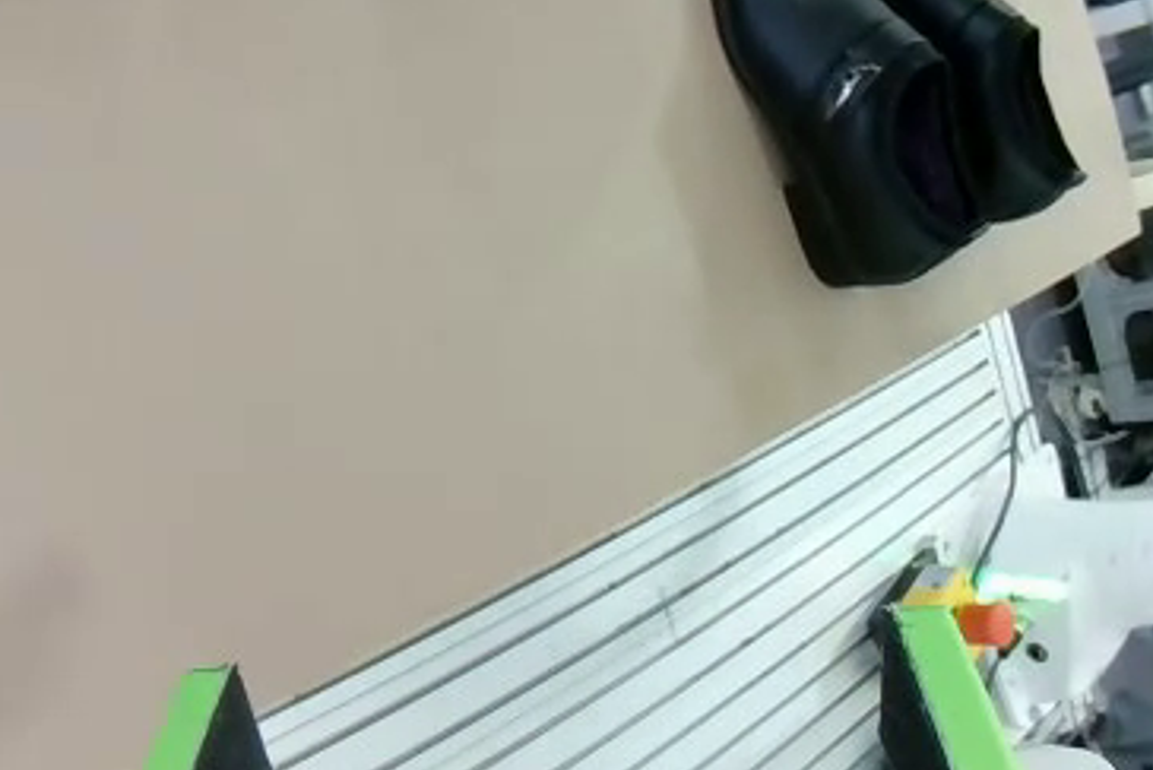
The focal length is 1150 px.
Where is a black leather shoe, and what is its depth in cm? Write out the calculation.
Pixel: (847, 90)
Endpoints: (750, 96), (912, 32)
Size in the image = √((912 − 750)² + (96 − 32)²) = 174 px
Real size ≈ 10.2 cm
Depth = focal length × real size ÷ size in the image = 1150 × 10.2 ÷ 174 = 67.4 cm
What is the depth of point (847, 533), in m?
0.882
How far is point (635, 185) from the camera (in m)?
0.596
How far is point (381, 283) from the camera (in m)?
0.496
